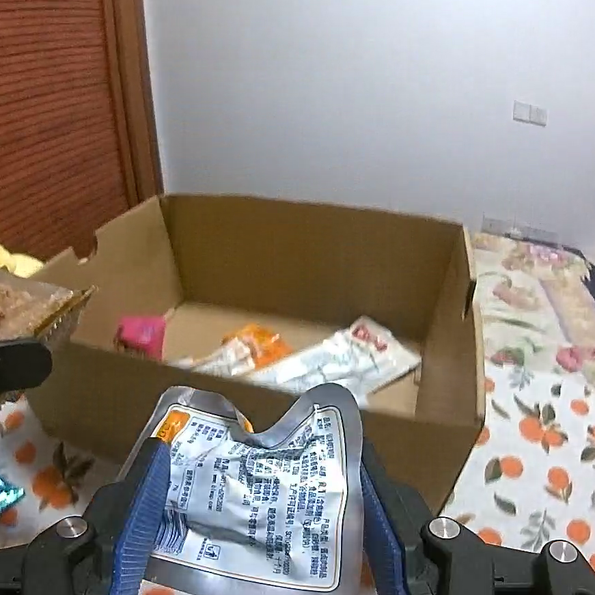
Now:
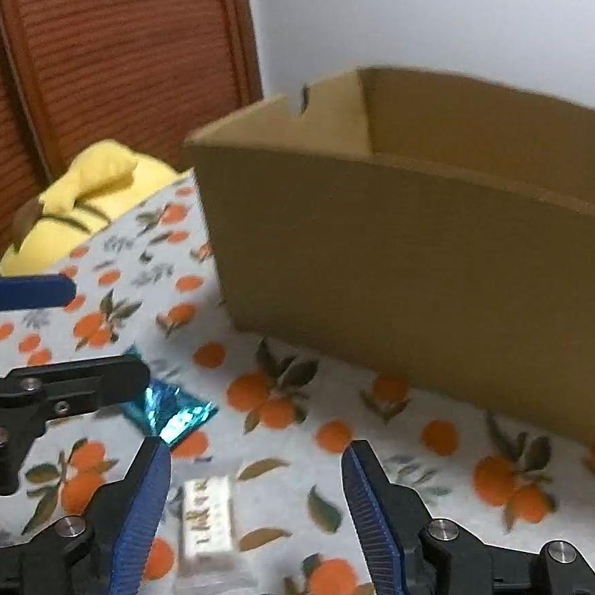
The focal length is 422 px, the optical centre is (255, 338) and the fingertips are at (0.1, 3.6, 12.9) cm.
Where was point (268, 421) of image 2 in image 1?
[54, 503]
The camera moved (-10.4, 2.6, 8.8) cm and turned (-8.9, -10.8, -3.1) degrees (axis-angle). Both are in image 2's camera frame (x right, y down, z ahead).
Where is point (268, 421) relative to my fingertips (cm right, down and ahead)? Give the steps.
Match in image 1: (54, 503)
Lens distortion: too large to triangulate
Depth by eye: about 21.5 cm
Right of the camera = (x - centre x) * depth / focal length = (268 - 255) * 21.5 / 422 = 0.7 cm
Down from the camera = (y - centre y) * depth / focal length = (421 - 338) * 21.5 / 422 = 4.2 cm
From the fingertips = (right, down, depth) - fingertips = (0.7, 4.2, 21.5) - (0.1, 3.6, 12.9) = (0.6, 0.6, 8.6) cm
Would closing now pinch that exact spot? no
